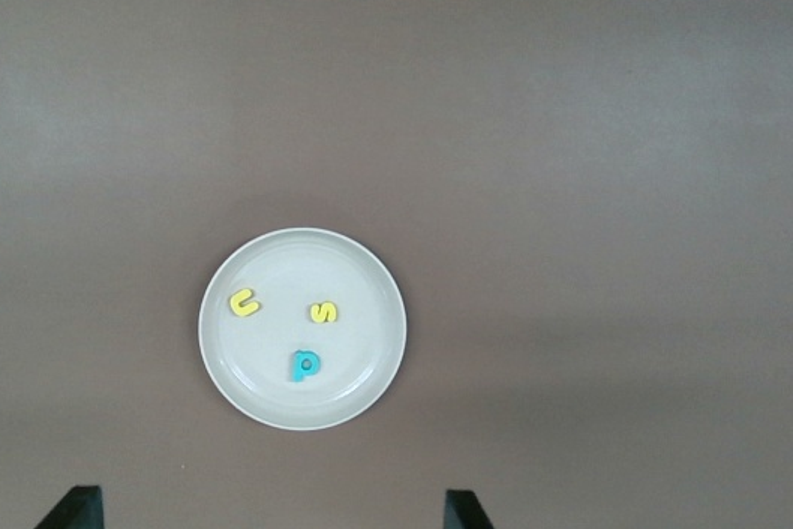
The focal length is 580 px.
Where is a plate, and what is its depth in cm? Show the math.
Pixel: (302, 310)
Opposite edges: (198, 328), (405, 328)
Span in the image = 405 - 198 = 207 px
Real span ≈ 19.8 cm
Depth = focal length × real span / span in the image = 580 × 19.8 / 207 = 55.5 cm
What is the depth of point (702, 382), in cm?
58.7
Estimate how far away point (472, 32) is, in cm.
53.7
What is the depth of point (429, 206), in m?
0.559
